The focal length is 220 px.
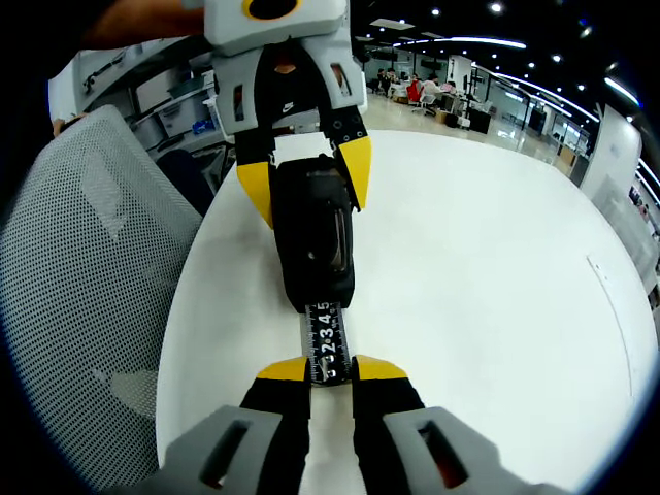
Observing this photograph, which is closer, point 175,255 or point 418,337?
point 418,337

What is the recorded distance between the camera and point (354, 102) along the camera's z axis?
0.368 ft

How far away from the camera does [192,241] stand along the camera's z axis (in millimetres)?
223

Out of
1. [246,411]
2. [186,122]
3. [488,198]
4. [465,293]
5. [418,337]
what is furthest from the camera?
[186,122]

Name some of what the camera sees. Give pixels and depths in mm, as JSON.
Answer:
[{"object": "blade", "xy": [326, 345], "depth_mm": 116}]

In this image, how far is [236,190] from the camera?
27.1cm

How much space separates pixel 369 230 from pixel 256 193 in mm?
114

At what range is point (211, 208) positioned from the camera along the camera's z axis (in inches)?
9.63

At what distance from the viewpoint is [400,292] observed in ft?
0.52

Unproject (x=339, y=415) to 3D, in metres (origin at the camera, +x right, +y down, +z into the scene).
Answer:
(0.004, 0.093, 0.102)

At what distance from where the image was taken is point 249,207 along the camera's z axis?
240 mm

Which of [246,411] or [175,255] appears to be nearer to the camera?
[246,411]

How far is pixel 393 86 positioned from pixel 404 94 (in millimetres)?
375

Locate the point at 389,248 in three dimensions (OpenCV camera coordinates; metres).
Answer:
(0.050, -0.007, 0.189)

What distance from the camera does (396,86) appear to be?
378.4cm

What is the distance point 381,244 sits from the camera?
0.19 metres

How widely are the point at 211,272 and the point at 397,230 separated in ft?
0.59

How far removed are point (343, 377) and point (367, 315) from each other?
5.3 cm
